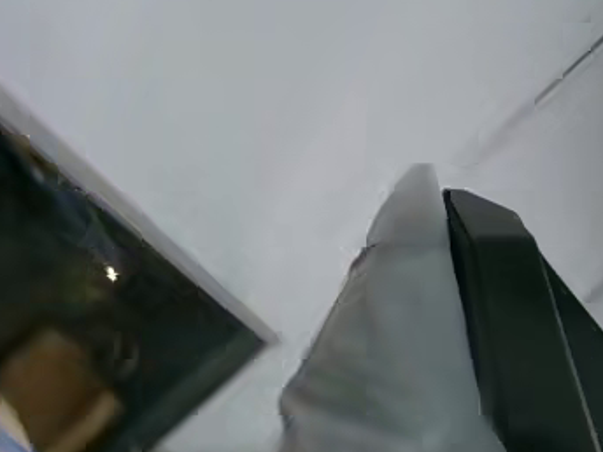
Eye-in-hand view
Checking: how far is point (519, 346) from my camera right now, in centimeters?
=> The camera is separated from point (519, 346) by 6.9 cm.
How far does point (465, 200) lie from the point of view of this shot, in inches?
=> The depth of point (465, 200) is 3.5 in.
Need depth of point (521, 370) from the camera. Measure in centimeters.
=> Point (521, 370) lies at roughly 6.7 cm from the camera.
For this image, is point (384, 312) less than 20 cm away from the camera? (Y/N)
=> Y
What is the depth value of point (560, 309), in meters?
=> The estimated depth of point (560, 309) from the camera is 0.078 m.
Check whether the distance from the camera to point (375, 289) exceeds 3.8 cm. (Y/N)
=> Y
